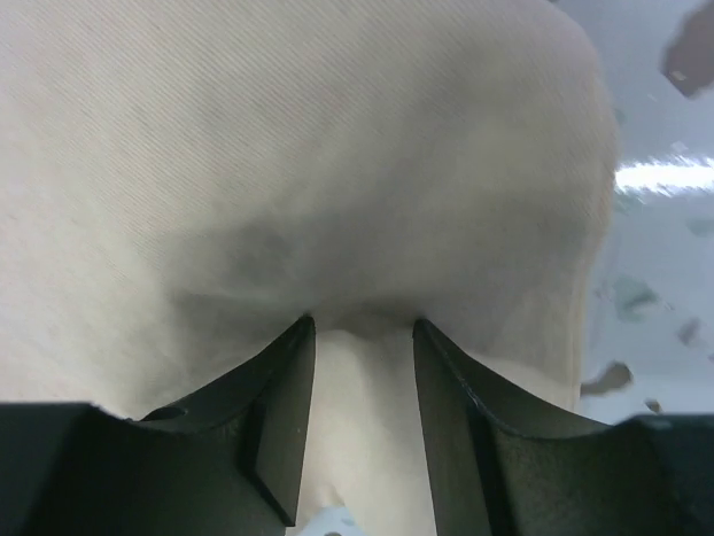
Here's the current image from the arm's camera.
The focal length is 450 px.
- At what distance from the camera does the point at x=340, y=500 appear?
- About 21.0 centimeters from the camera.
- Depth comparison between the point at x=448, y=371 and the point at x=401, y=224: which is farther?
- I think the point at x=401, y=224.
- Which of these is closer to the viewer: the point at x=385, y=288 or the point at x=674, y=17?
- The point at x=674, y=17 is nearer.
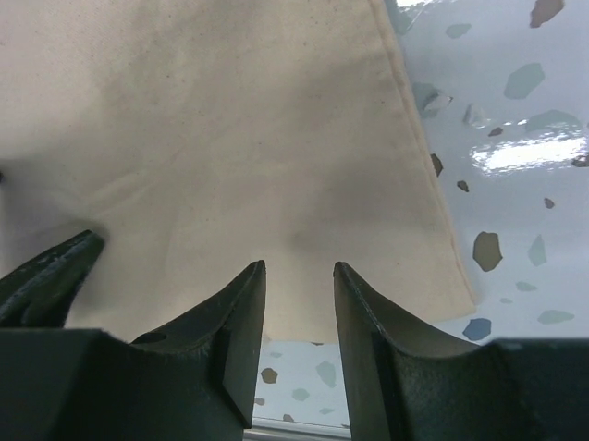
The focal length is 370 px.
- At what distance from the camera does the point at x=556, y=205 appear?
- About 14.8 centimeters from the camera.
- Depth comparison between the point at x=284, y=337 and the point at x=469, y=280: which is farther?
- I think the point at x=284, y=337.
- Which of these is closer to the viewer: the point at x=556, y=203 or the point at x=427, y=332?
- The point at x=427, y=332 is nearer.
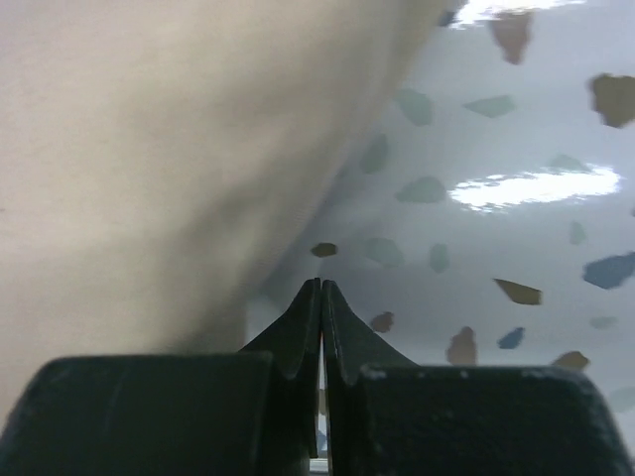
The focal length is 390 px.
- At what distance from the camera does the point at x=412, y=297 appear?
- About 15.2 centimeters from the camera.
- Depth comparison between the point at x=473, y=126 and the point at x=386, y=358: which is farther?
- I think the point at x=473, y=126.
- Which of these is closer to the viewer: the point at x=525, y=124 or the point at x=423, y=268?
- The point at x=525, y=124 is nearer.
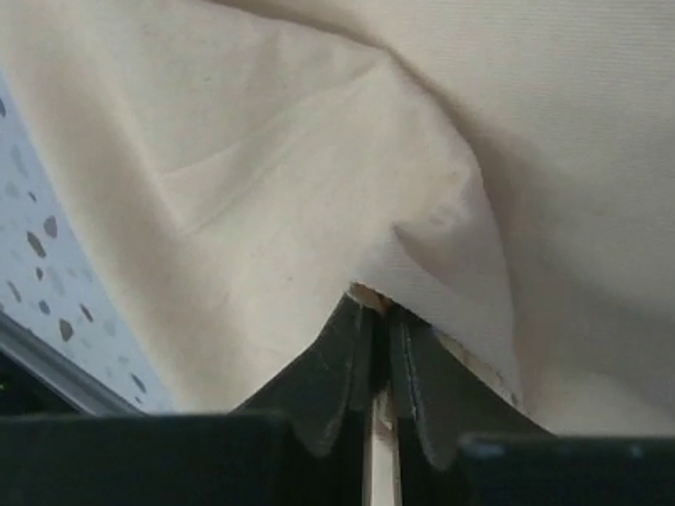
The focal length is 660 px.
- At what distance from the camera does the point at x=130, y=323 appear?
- About 19.7 centimeters from the camera.
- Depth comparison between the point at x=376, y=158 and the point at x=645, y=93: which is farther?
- I think the point at x=376, y=158.
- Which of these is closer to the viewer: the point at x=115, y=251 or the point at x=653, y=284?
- The point at x=653, y=284 is nearer.
